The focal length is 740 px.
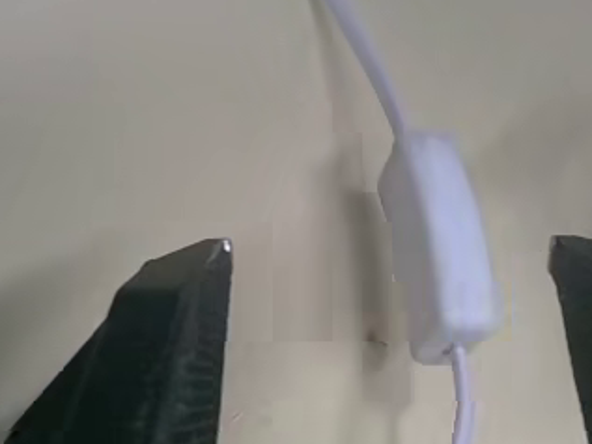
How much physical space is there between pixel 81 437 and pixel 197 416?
0.048 ft

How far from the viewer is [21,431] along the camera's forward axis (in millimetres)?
68

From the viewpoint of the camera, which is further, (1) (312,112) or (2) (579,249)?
(1) (312,112)

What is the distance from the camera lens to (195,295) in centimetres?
7.9

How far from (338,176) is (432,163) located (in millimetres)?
33

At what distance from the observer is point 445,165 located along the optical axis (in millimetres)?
186

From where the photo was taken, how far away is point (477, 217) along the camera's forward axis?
18.3cm

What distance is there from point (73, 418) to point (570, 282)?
0.209 feet

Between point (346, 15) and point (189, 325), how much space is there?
0.18 metres

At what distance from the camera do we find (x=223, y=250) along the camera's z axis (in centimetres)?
9.8

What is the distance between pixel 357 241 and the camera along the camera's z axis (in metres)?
0.20

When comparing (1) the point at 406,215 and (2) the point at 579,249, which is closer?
(2) the point at 579,249

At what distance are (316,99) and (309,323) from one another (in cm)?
7.0

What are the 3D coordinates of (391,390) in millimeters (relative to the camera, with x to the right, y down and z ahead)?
(25, 44, 191)

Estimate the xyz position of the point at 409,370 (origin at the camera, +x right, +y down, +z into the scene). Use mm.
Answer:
(31, 40, 198)

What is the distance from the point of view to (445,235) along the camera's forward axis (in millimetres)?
175

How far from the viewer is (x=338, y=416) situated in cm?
17.6

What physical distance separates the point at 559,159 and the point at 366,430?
0.19 meters

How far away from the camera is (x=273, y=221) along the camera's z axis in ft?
0.61

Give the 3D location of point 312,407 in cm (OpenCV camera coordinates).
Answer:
(0.4, 4.3, 17.1)
